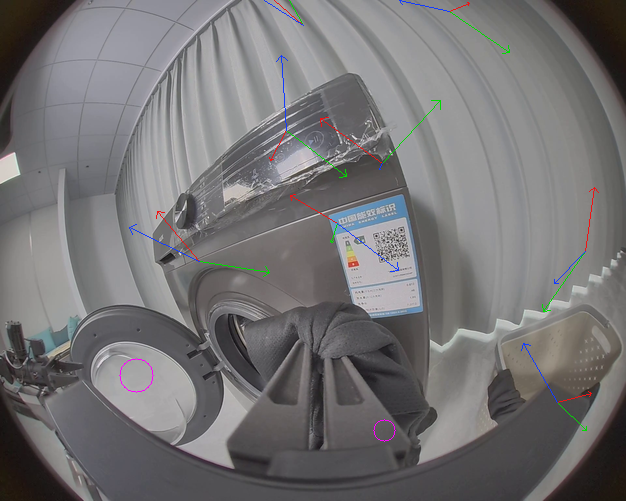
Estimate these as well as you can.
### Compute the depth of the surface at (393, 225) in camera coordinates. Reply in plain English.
Roughly 13.4 centimetres from the viewpoint.

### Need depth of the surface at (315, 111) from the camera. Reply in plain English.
13.1 centimetres, roughly.

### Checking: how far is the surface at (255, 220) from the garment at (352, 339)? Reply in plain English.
Somewhere around 16.2 centimetres.

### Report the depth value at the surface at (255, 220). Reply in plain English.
The camera is 18.9 centimetres from the surface at (255, 220).

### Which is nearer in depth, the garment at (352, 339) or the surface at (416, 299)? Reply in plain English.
The garment at (352, 339), by the look of it.

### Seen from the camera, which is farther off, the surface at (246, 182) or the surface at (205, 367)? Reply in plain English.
The surface at (205, 367) is further away.

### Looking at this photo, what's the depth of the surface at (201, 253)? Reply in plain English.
It's about 25.5 centimetres away.

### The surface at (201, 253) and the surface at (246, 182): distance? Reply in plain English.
It's about 16.2 centimetres.

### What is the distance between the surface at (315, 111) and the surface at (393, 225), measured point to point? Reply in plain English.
Best guess: 12.6 centimetres.

